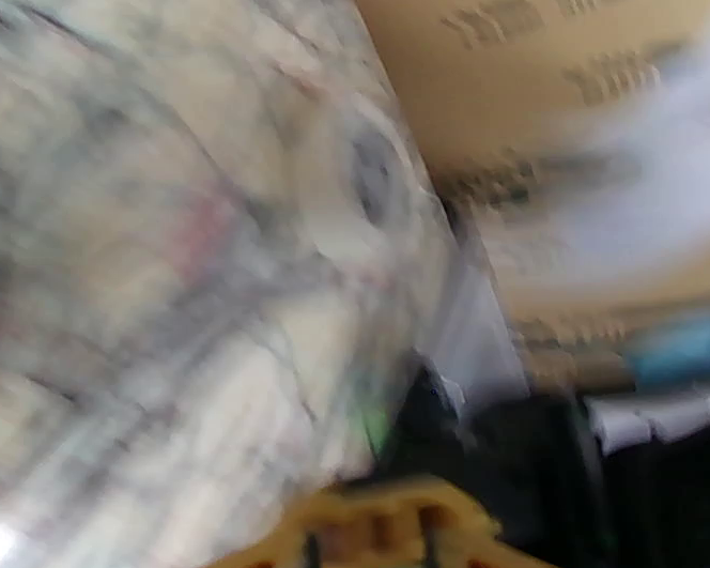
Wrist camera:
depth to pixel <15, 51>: 28.3 centimeters
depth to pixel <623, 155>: 66.1 centimeters
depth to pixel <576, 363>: 83.3 centimeters
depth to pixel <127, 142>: 34.4 centimeters
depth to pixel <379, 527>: 15.4 centimeters
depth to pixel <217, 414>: 37.4 centimeters
